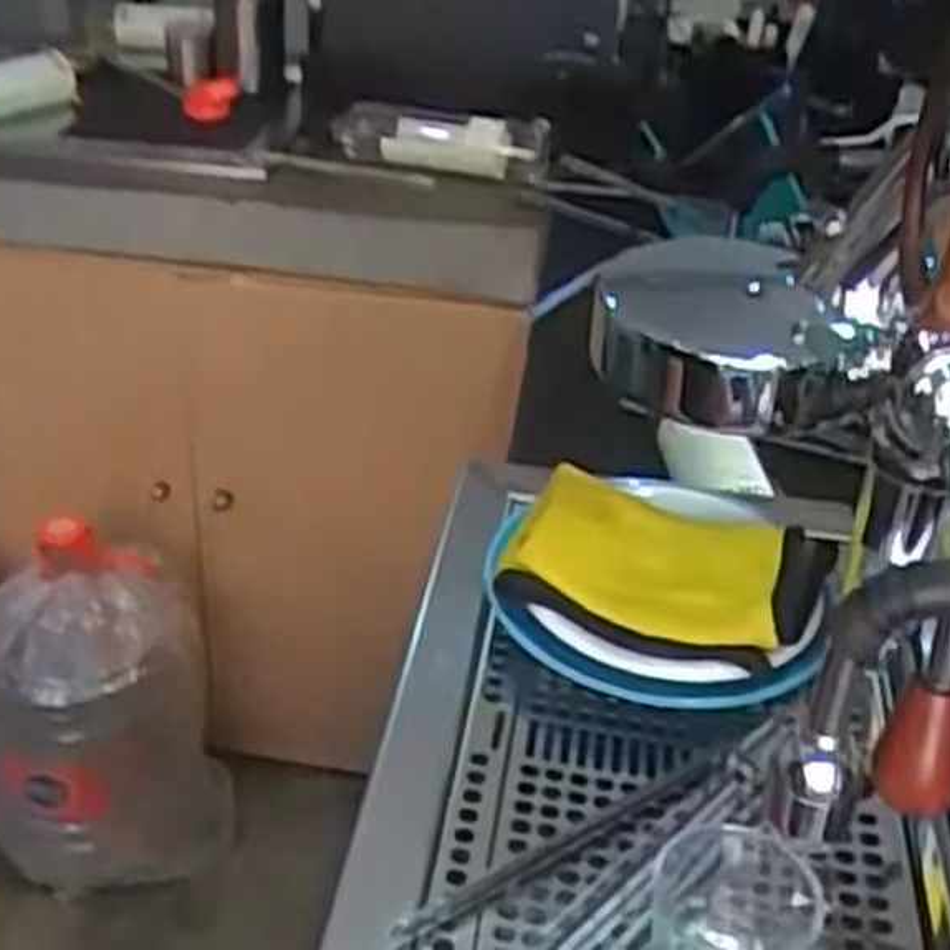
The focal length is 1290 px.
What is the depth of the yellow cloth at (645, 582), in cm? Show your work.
Edges: (513, 532), (812, 616)
Real size: about 13.8 cm
Size in pixels = sqrt((812 - 513)^2 + (616 - 532)^2) = 311 px
Depth = focal length * real size / size in pixels = 1290 * 13.8 / 311 = 57.2 cm
